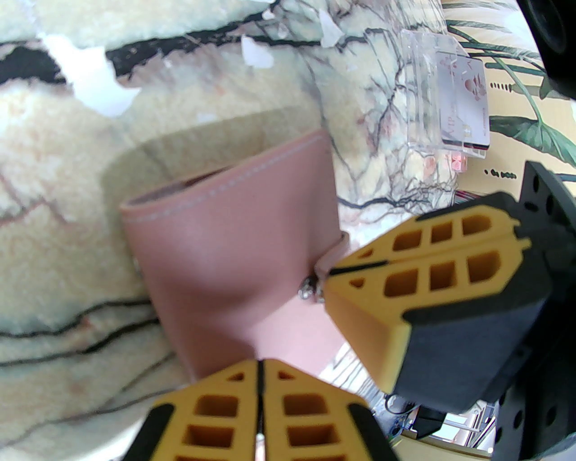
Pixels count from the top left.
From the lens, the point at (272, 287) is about 4in away.
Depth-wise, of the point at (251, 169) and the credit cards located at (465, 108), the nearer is the point at (251, 169).
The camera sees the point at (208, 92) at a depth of 3in.
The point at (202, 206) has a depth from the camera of 3in.
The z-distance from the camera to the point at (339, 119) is 5in.
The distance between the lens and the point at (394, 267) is 3in.
